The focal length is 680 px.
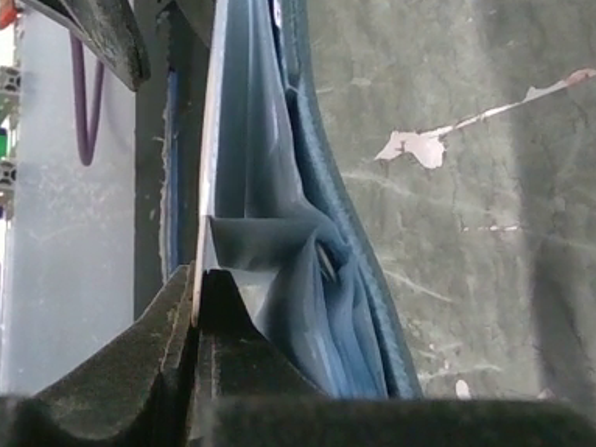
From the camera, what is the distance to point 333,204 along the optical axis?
0.125m

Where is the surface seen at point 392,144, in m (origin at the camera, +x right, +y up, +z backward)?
(0.034, 0.029, -0.250)

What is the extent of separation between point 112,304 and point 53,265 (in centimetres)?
17.0

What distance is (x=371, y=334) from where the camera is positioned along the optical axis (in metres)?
0.128

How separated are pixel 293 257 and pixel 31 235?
0.619 metres

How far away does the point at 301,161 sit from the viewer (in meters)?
0.126

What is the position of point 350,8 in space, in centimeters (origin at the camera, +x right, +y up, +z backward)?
(2.1, 8.8, -27.6)

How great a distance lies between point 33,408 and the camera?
0.035m

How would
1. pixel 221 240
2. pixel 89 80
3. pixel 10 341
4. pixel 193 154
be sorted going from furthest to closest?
pixel 10 341 > pixel 89 80 > pixel 193 154 > pixel 221 240

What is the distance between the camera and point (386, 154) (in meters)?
0.252

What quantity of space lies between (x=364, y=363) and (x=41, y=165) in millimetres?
617

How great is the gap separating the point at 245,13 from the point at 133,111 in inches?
14.09

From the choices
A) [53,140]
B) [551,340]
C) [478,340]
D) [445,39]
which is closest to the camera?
[551,340]

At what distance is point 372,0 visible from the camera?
26.5 cm

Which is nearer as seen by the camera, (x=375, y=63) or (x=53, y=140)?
(x=375, y=63)

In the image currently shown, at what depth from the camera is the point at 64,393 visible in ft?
0.258

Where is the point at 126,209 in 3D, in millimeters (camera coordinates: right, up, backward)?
(-118, 10, -453)

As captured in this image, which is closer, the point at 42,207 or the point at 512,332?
the point at 512,332

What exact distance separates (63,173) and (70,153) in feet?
0.084

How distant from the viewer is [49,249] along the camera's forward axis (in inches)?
24.39

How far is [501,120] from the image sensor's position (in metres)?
0.211

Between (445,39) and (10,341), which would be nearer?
(445,39)

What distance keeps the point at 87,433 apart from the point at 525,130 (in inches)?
7.26
